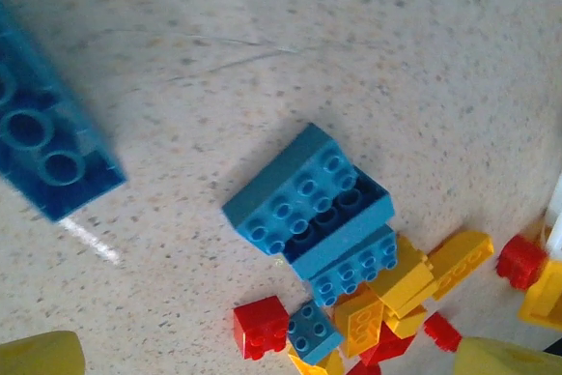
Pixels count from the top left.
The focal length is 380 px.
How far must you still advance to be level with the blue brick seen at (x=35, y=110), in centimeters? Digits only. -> 5
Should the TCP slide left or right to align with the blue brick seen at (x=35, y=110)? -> left
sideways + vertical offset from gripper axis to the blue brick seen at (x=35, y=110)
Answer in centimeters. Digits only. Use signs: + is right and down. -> (-7, -5)
